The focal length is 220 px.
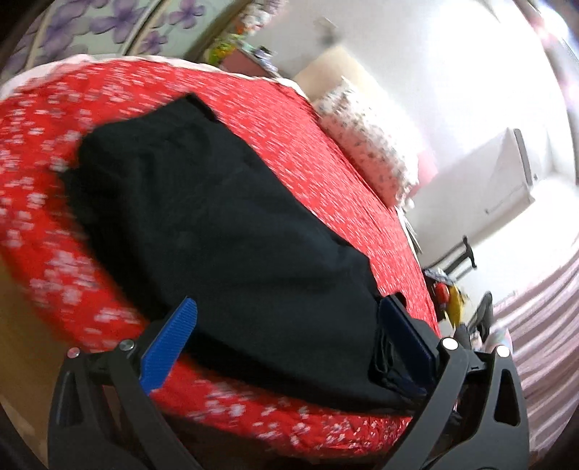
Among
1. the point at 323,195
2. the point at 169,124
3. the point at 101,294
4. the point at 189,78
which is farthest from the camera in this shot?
the point at 323,195

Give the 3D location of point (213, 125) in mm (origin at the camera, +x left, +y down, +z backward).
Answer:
(76, -114, -197)

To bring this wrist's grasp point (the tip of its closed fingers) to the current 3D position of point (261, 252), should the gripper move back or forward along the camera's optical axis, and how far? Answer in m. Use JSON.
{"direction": "forward", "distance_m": 0.050}

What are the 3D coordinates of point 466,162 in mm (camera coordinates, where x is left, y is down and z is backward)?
(-1866, -786, -1684)

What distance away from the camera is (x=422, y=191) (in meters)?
1.952

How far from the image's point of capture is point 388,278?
0.568m

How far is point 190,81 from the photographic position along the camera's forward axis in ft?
0.975

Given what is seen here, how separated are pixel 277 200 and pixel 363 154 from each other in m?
1.101

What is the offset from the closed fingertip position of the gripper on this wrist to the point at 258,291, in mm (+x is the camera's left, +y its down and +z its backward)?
(22, 6, -33)

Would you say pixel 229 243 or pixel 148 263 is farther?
pixel 229 243

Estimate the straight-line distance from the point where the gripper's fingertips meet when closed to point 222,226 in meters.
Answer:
0.070

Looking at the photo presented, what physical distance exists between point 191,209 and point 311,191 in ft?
1.116

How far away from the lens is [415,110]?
1.544 metres

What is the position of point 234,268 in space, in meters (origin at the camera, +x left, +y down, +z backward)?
(0.039, 0.022, -0.155)

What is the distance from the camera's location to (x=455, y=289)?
1528 millimetres

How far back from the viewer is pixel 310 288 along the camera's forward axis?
0.211m

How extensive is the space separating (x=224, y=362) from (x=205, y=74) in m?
0.521

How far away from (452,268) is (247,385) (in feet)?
8.019

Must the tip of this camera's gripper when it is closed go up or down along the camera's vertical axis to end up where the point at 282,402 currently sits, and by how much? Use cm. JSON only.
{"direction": "down", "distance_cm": 9.8}

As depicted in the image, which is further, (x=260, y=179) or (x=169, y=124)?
(x=260, y=179)

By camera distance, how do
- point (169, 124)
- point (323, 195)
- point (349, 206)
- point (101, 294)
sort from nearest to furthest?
point (101, 294), point (169, 124), point (323, 195), point (349, 206)

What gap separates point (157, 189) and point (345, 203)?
0.567 metres

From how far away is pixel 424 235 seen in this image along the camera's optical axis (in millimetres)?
2196

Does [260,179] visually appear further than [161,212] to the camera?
Yes

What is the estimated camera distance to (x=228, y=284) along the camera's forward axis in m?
0.146

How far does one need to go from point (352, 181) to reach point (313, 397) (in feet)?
2.948

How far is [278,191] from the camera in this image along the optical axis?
0.241 meters
